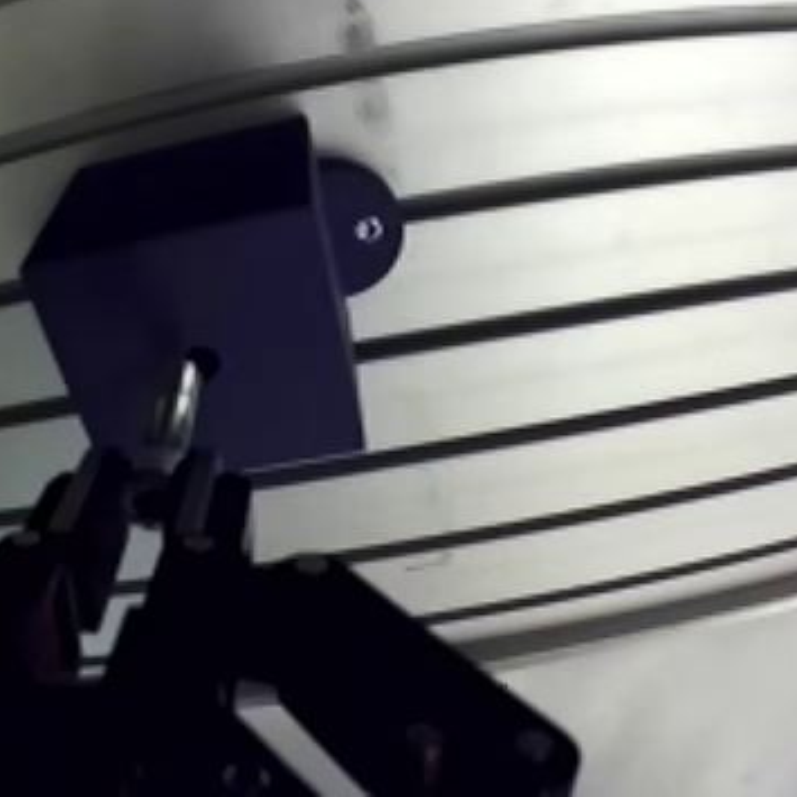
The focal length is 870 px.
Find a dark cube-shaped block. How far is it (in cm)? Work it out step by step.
Pixel: (178, 266)
Edges: (50, 341), (336, 281)
Span in pixels = √((336 - 50)² + (341 - 281)²) = 292 px
Physical span ≈ 7.4 cm
Depth = focal length · physical span / span in pixels = 870 · 7.4 / 292 = 22.0 cm
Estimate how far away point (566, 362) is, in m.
0.30
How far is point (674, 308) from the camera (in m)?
0.29
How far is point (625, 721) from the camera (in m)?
0.43
